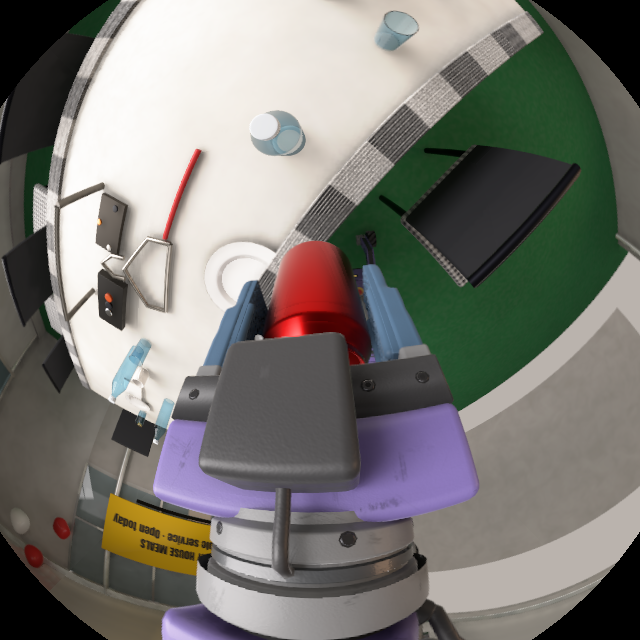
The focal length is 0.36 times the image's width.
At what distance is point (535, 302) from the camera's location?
1630mm

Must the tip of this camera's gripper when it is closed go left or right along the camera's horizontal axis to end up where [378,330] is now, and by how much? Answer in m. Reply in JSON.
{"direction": "right", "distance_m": 0.032}

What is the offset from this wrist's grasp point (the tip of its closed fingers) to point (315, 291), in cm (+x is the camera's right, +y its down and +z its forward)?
(0.3, 0.6, -3.1)

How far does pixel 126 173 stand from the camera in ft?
1.228

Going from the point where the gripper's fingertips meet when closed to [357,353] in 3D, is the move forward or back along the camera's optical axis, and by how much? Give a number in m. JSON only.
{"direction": "back", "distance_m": 0.046}

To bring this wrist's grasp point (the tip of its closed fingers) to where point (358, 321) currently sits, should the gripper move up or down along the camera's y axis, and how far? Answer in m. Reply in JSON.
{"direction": "down", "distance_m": 0.022}

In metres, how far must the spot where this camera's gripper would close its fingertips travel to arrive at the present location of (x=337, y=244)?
1.256

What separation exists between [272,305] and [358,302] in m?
0.052

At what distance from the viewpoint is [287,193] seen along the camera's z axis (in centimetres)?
47.5

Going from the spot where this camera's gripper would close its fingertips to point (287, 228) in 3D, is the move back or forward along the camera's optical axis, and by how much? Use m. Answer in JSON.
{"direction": "forward", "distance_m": 0.376}

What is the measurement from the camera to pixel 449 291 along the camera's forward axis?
1.560 meters

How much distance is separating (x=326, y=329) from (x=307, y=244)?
0.307ft

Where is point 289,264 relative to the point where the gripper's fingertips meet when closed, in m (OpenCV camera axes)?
(-0.017, -0.019, 0.004)

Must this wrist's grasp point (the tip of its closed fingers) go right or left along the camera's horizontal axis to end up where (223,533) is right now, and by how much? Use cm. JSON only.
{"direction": "left", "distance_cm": 1.8}

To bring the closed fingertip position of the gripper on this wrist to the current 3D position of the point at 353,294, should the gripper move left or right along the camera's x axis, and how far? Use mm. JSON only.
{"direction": "right", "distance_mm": 26}

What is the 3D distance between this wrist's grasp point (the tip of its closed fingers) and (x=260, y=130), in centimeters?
19.2

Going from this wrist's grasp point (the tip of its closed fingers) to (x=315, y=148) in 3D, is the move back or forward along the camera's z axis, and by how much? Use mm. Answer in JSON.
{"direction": "forward", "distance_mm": 251}

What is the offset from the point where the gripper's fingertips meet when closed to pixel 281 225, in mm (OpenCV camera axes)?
(-89, -209, 370)

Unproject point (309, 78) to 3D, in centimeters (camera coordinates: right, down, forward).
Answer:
(-2.2, -50.5, 29.4)

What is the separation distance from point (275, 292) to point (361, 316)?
0.057 meters
